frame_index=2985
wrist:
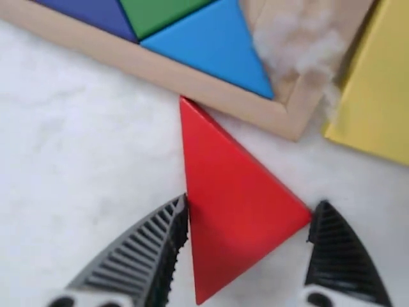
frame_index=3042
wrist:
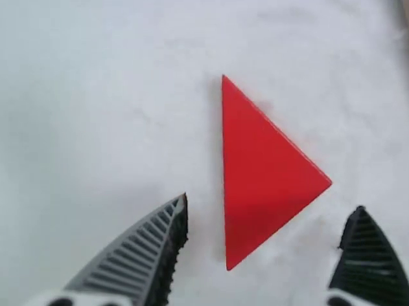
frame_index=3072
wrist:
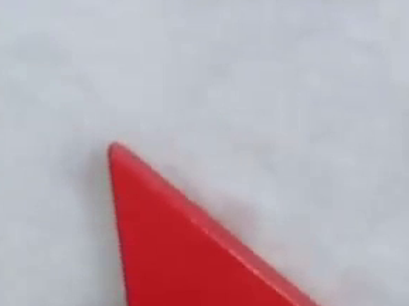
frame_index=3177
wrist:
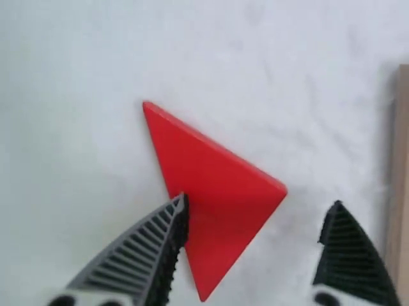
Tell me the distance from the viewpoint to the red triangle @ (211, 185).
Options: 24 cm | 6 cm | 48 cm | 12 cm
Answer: 12 cm
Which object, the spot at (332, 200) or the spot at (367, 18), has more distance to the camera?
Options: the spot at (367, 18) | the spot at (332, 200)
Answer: the spot at (332, 200)
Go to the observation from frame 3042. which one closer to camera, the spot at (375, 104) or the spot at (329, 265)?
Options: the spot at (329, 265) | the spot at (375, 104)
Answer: the spot at (375, 104)
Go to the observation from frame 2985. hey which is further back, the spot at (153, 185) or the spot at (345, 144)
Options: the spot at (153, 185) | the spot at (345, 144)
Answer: the spot at (153, 185)
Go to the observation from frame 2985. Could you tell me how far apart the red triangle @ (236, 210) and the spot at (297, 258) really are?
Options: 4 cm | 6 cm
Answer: 4 cm
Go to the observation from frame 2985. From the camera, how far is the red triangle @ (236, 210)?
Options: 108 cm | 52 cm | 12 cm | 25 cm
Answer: 12 cm
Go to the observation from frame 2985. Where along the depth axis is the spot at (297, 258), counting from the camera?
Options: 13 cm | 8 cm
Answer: 13 cm
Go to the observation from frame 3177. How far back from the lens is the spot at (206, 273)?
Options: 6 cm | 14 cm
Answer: 14 cm
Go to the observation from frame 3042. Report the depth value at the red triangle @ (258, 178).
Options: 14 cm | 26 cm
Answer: 14 cm
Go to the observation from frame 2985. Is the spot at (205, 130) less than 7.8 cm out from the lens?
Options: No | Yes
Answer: No
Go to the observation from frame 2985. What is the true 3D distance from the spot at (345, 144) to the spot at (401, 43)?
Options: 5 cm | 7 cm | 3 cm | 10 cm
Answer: 3 cm
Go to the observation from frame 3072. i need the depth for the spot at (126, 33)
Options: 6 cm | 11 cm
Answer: 11 cm
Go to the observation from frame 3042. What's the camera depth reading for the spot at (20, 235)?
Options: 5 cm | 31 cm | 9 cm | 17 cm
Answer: 17 cm
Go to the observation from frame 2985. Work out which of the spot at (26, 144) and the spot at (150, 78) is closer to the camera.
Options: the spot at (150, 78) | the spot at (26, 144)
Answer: the spot at (150, 78)
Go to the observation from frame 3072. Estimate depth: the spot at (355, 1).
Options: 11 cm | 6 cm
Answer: 11 cm
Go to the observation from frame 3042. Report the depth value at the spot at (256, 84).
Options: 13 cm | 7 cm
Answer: 13 cm
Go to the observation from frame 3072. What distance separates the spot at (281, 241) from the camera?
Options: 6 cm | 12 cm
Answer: 12 cm
